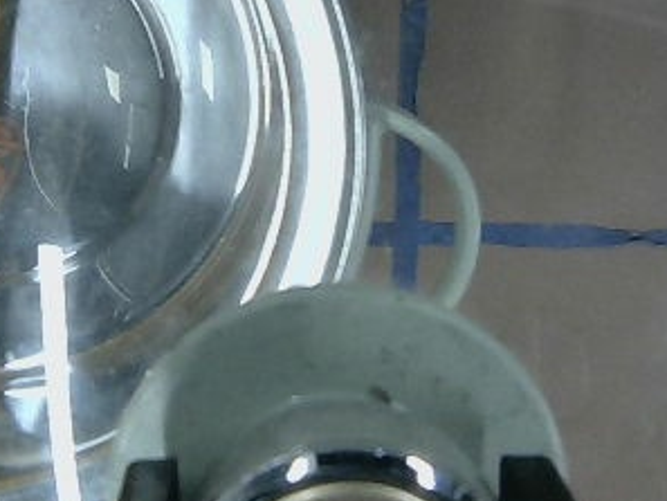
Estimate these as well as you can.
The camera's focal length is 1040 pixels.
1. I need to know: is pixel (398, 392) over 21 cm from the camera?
No.
